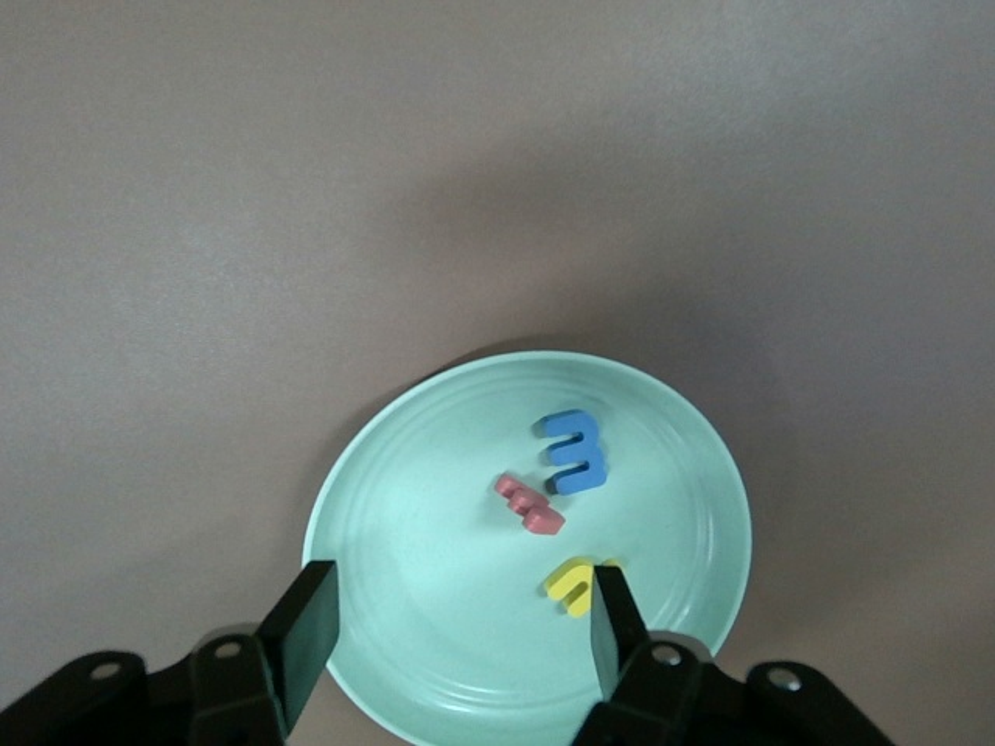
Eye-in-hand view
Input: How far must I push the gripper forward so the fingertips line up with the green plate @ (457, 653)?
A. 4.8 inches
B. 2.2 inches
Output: A
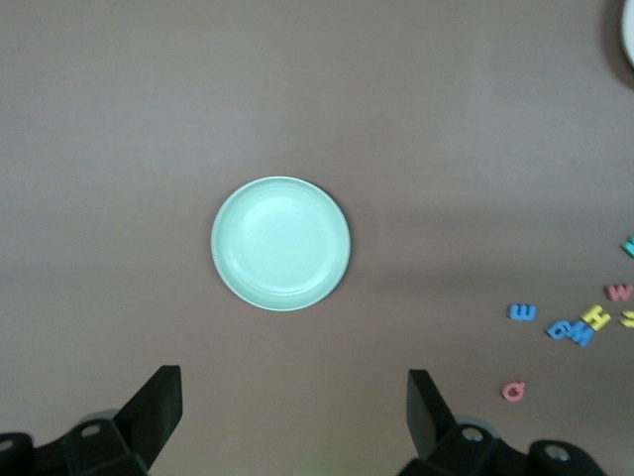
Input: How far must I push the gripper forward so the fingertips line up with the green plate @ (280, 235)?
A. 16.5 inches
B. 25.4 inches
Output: A
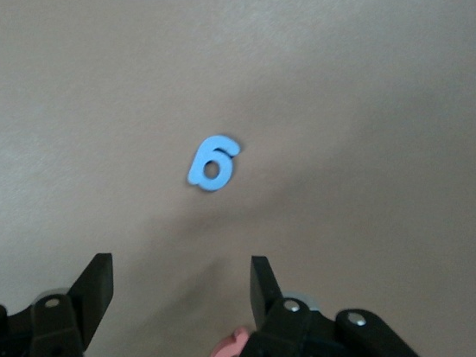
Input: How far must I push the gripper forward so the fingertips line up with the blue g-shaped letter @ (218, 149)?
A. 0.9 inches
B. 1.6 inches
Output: B
